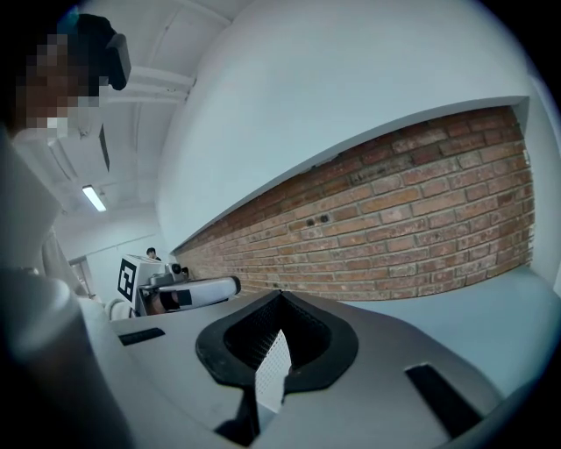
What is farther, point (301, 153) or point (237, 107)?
point (237, 107)

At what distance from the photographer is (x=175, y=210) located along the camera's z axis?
1.520 meters

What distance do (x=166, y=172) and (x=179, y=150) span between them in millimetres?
771

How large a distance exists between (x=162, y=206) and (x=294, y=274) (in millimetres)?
2986

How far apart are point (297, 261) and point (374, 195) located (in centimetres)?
49.7

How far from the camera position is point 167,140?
136.8cm

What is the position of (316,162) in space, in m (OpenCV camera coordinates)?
(0.142, -0.248, 0.476)

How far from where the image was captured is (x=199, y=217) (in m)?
1.040

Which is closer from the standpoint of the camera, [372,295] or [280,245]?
[372,295]

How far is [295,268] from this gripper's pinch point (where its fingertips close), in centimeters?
66.4

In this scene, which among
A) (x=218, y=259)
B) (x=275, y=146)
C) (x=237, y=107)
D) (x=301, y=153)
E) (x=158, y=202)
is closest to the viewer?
(x=301, y=153)

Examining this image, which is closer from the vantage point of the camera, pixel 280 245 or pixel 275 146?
pixel 275 146

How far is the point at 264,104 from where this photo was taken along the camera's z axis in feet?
1.478

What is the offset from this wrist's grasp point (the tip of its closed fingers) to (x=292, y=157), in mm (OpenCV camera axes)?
(51, -304, 340)

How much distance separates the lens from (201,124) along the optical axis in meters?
0.761

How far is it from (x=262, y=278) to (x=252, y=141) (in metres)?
0.870

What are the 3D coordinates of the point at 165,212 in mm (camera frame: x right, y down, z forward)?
(-2231, -269, 2089)

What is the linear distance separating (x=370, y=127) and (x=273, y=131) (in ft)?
1.141

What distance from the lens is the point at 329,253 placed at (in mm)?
597

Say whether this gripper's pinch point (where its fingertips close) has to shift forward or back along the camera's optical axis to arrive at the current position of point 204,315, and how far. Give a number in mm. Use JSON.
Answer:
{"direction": "back", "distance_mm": 48}

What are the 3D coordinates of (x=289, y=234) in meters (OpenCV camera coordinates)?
(0.051, 0.044, 0.708)

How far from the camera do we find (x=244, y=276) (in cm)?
107.9

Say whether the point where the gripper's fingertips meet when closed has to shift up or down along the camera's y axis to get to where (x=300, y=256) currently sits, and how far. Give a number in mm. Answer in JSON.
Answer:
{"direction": "down", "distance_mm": 109}

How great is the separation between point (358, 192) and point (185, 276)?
58.9 centimetres

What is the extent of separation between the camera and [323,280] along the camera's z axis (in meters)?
0.643

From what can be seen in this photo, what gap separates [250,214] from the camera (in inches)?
33.61

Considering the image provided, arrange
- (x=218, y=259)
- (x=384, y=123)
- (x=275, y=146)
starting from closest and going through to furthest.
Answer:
(x=384, y=123), (x=275, y=146), (x=218, y=259)
